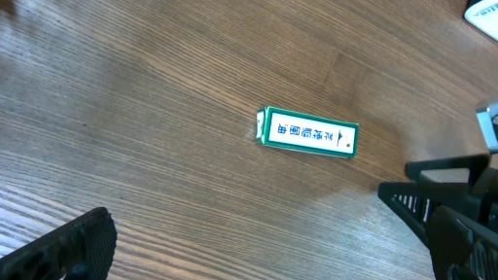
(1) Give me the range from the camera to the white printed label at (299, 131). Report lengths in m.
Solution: 0.276 metres
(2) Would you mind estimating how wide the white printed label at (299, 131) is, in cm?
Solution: 2.3 centimetres
